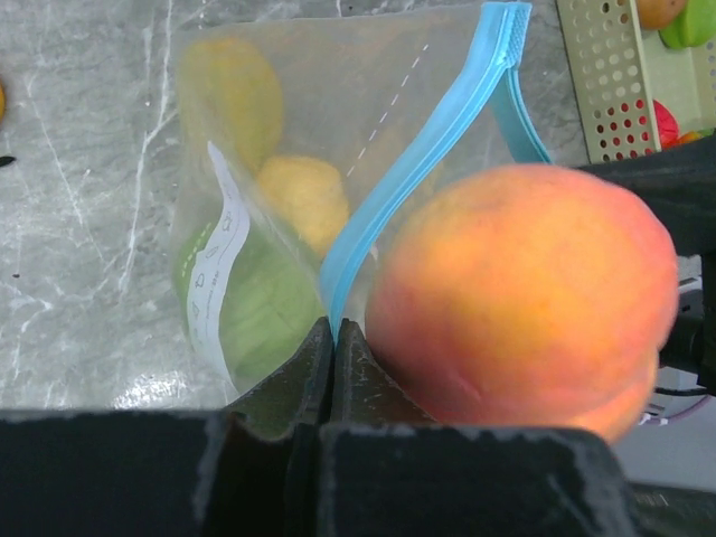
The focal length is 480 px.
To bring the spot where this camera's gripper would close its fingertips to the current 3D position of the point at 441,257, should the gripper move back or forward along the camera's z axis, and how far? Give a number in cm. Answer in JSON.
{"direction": "back", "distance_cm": 4.8}

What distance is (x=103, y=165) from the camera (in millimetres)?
327

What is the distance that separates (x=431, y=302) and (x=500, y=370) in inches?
0.76

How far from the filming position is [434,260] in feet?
0.335

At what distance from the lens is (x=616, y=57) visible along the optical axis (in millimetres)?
443

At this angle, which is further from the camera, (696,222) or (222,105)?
(222,105)

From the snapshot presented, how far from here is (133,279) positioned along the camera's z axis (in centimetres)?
34.0

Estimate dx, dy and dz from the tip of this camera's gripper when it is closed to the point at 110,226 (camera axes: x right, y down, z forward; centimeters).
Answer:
(-16.5, -4.7, 18.2)

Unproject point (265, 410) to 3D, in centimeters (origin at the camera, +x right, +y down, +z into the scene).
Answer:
(-1.5, 2.3, 7.9)

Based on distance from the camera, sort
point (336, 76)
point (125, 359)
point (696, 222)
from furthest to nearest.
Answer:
1. point (336, 76)
2. point (125, 359)
3. point (696, 222)

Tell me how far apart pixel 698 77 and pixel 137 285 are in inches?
25.06

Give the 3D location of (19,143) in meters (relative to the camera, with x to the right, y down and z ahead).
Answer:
(-0.216, -0.080, 0.307)

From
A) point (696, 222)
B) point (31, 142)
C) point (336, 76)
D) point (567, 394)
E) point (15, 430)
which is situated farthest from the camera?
point (336, 76)

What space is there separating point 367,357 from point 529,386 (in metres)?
0.035

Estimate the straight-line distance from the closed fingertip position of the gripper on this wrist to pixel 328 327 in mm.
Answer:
20

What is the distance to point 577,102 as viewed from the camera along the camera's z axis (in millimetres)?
490

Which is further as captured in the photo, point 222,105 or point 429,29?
point 429,29

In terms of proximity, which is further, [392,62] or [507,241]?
[392,62]

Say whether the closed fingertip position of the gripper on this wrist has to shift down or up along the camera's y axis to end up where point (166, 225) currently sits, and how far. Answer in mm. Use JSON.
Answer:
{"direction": "up", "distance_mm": 49}

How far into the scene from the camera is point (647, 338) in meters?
0.095

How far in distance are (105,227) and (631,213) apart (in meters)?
0.326

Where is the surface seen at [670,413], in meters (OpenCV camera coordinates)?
(0.386, 0.179, 0.587)

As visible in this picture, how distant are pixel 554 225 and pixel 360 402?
0.171 ft

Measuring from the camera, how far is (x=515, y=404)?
0.314 feet

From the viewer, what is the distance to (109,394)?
0.339 metres

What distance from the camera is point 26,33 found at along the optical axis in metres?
0.304

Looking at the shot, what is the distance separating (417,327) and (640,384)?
4.9 cm
